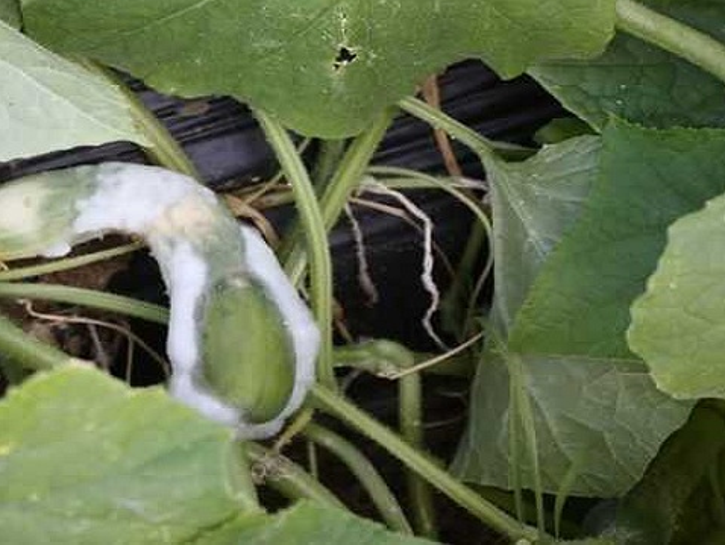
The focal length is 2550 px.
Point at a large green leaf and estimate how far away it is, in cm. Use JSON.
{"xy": [554, 389], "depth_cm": 94.0}
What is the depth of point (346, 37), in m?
0.884
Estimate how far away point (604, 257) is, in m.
0.867
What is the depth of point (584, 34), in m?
0.890
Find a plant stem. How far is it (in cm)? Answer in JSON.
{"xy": [311, 239], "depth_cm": 92.4}
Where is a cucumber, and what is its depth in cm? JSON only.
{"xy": [199, 272], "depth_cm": 90.5}
